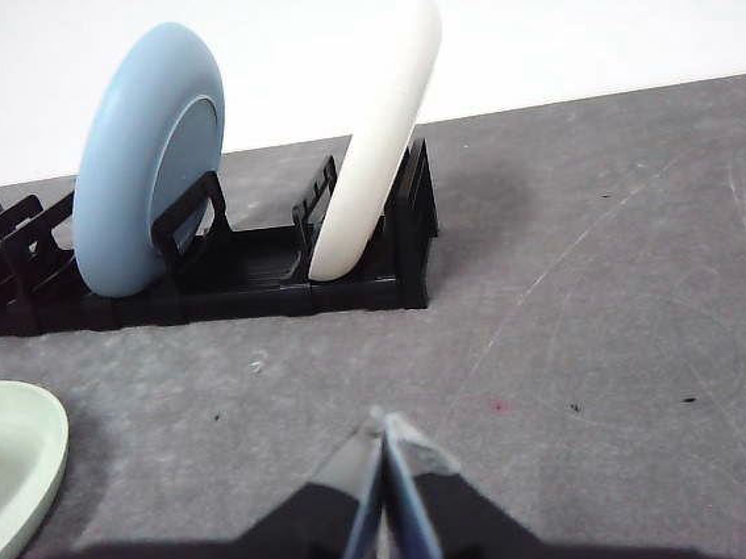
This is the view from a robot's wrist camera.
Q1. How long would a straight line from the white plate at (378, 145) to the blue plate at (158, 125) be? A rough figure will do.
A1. 13 centimetres

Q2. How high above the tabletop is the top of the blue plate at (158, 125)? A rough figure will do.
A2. 18 centimetres

